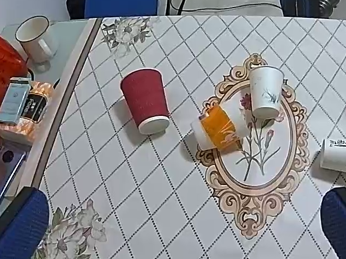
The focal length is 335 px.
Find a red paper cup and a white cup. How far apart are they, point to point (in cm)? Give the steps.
Red paper cup: pixel (146, 101), depth ≈ 61.9 cm
White cup: pixel (265, 92), depth ≈ 61.8 cm
Offset in the image plane ≈ 22.5 cm
Depth offset = 61.9 - 61.8 = 0.1 cm
Distance = √(offset in the image plane² + depth offset²) = √(22.5² + 0.1²) = 22.5 cm
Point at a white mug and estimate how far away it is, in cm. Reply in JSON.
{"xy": [36, 39], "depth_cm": 73.3}
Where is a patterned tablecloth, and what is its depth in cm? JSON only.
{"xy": [159, 212], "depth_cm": 55.2}
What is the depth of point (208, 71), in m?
0.74
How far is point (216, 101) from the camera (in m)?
0.69
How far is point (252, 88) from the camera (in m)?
0.64
